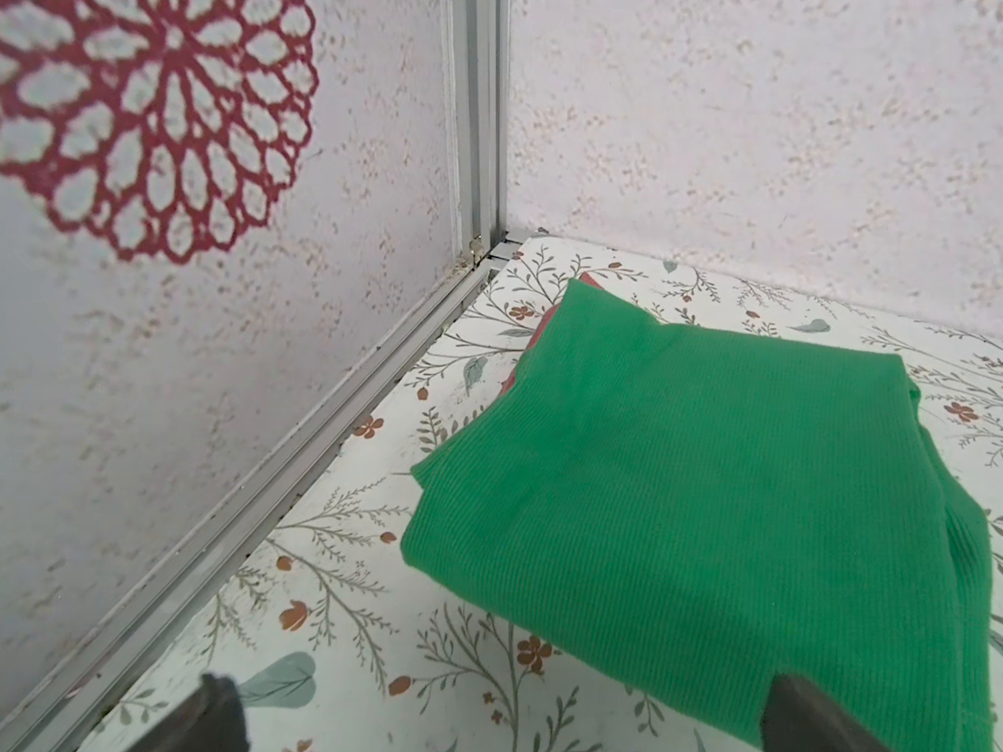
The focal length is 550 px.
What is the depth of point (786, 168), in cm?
38.5
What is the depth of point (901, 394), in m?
0.22
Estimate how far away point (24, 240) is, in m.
0.20
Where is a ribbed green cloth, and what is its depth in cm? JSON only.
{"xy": [704, 506], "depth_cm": 18.7}
